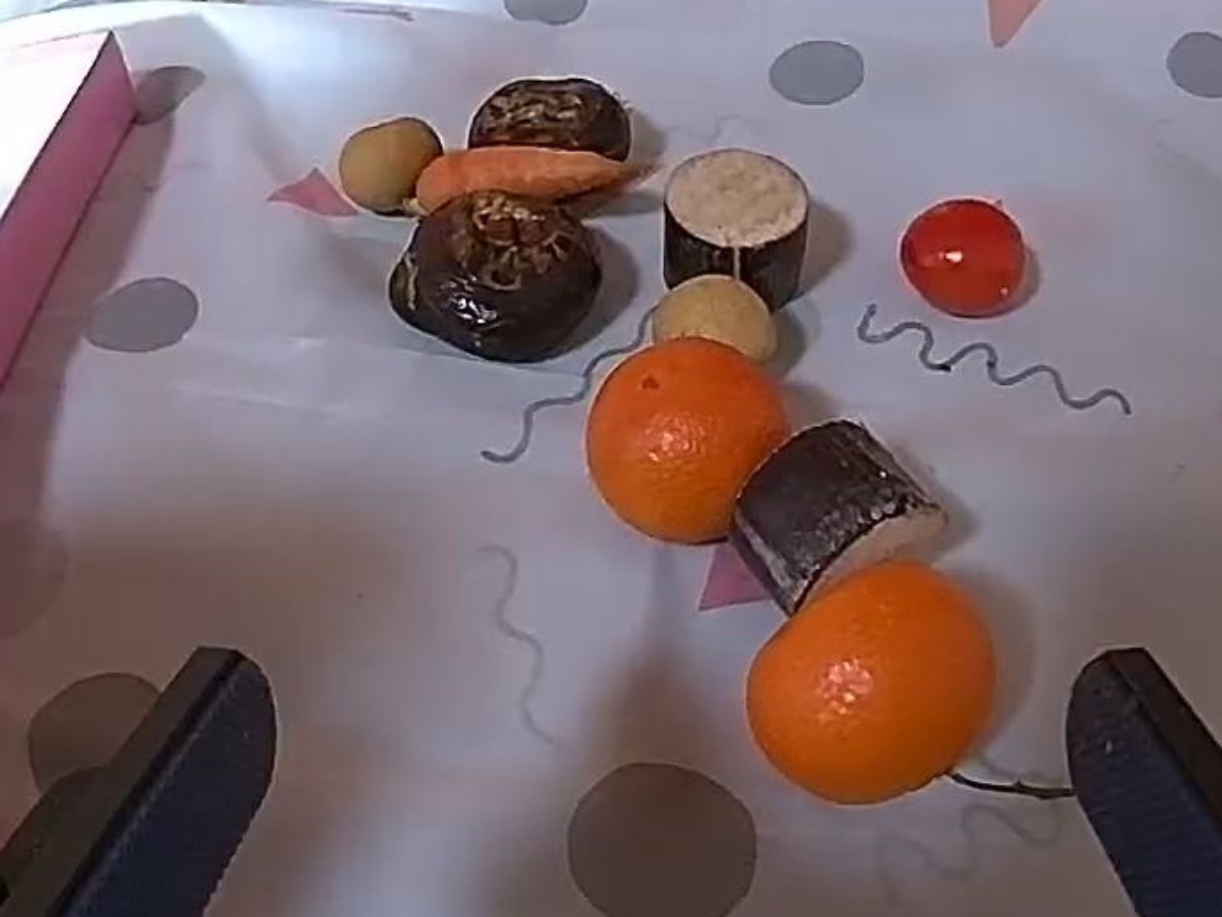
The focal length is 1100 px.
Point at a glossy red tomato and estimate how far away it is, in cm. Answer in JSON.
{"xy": [966, 256], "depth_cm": 25.5}
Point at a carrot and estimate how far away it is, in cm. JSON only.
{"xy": [516, 175], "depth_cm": 27.2}
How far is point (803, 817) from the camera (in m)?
0.168
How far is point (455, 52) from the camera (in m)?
0.345
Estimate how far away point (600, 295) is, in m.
0.269
